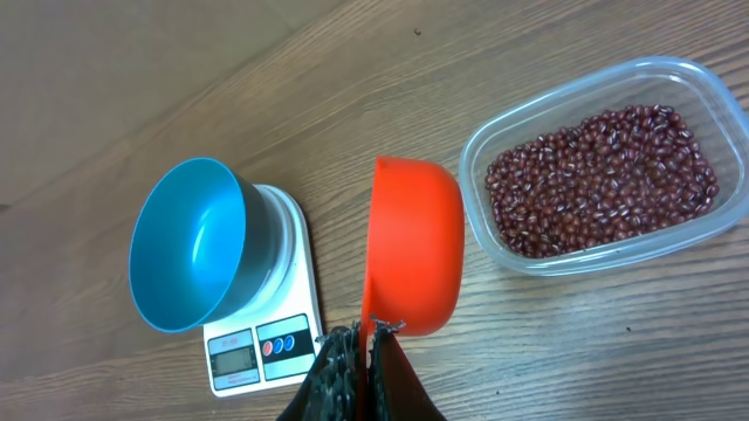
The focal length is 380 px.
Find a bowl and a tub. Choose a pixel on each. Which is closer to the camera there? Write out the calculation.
Bowl: pixel (187, 239), depth ≈ 43.3 cm
Tub: pixel (691, 81), depth ≈ 22.4 cm
Depths: 22.4 < 43.3
Answer: tub
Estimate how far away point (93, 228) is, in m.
0.64
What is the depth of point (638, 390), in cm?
25.5
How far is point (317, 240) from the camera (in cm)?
41.0
